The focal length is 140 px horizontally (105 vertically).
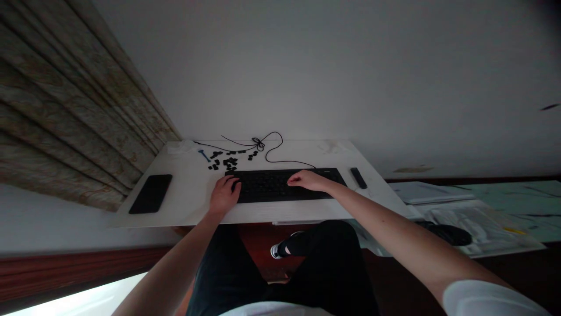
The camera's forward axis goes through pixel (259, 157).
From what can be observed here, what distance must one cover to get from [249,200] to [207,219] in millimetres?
131

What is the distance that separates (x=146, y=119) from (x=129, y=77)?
6.17 inches

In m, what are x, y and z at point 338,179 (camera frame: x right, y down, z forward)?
(0.279, 0.103, 0.484)

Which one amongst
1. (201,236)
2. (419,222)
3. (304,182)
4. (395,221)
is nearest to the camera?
(395,221)

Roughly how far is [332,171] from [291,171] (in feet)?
0.508

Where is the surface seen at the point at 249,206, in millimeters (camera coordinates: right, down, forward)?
(-28, 193, 404)

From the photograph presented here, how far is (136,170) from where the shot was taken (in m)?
0.463

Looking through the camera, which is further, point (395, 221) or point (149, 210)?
point (149, 210)

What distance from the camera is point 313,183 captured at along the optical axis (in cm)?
36.9

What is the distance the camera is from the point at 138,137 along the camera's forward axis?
45.6 cm

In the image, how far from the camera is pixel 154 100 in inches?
17.44

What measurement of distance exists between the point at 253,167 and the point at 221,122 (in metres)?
0.299

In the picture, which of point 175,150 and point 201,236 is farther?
point 175,150

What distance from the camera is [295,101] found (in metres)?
0.618

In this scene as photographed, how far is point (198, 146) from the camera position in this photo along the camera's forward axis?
1.976ft

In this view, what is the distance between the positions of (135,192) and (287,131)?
0.639 m

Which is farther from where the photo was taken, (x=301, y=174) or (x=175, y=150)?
(x=175, y=150)

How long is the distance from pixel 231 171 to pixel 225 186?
0.116m

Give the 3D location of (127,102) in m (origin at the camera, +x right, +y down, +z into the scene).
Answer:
(-0.370, -0.205, 0.384)

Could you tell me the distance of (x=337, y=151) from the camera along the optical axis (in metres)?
0.596

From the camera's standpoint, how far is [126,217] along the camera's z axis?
38.5 centimetres

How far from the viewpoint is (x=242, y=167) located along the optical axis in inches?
20.86

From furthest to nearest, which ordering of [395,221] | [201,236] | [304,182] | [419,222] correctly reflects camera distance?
[419,222] > [304,182] > [201,236] > [395,221]
